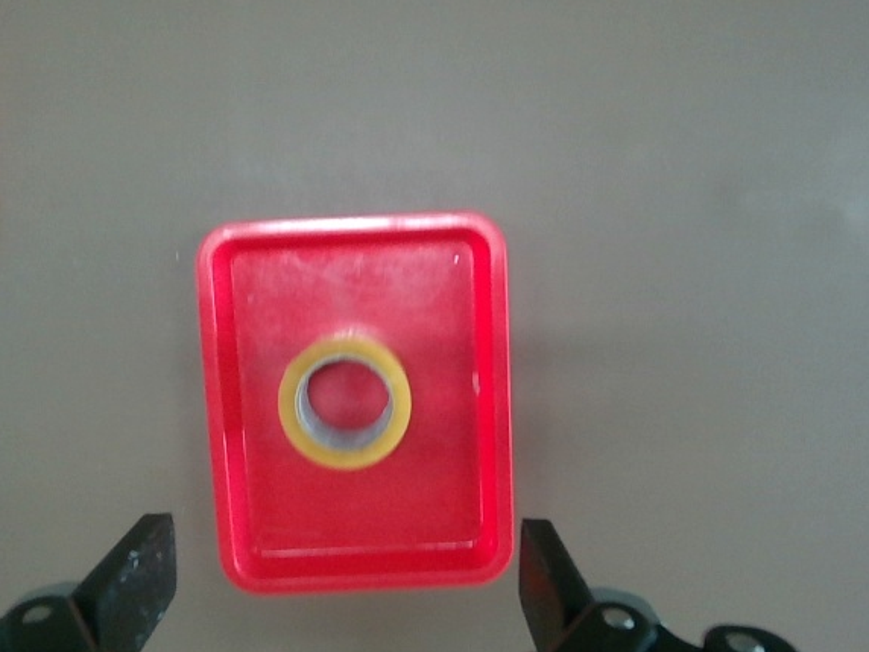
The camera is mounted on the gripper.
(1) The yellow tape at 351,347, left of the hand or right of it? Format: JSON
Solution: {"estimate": "left"}
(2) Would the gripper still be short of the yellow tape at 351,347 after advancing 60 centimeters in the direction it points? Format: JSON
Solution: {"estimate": false}
